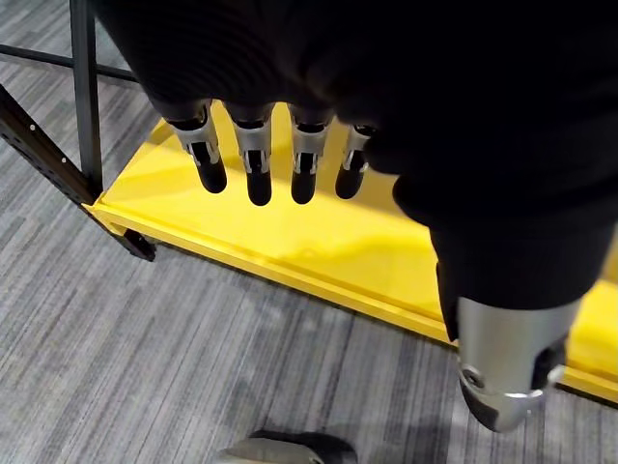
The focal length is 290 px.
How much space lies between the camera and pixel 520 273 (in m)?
0.101

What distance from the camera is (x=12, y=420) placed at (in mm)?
495

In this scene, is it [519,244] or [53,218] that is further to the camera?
[53,218]

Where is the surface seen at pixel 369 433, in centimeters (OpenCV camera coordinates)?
(9.4, 33.5, 50.5)

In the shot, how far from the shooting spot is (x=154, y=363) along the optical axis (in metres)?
0.543

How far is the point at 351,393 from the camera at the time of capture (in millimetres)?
530

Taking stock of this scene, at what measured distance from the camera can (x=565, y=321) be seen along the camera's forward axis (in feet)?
0.388

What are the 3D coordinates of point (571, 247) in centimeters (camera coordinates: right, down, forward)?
(7.7, 0.2, 8.7)

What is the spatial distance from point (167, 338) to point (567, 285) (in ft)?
2.028

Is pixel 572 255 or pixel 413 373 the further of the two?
pixel 413 373

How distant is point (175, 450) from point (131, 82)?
974 mm

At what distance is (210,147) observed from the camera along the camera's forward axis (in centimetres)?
13.6

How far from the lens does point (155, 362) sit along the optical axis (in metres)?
0.544

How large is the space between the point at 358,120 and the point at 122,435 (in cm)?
65.2

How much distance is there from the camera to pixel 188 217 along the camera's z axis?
44.1cm

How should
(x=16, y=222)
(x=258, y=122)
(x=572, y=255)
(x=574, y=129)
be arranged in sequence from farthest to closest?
(x=16, y=222) → (x=258, y=122) → (x=572, y=255) → (x=574, y=129)

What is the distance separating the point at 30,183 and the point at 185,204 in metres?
0.575

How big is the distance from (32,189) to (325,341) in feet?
2.596

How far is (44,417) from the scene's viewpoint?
50.0 centimetres

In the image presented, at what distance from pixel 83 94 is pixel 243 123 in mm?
439

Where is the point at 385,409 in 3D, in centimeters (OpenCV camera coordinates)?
(12.6, 30.2, 52.2)

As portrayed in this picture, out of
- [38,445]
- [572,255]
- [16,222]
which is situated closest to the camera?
[572,255]
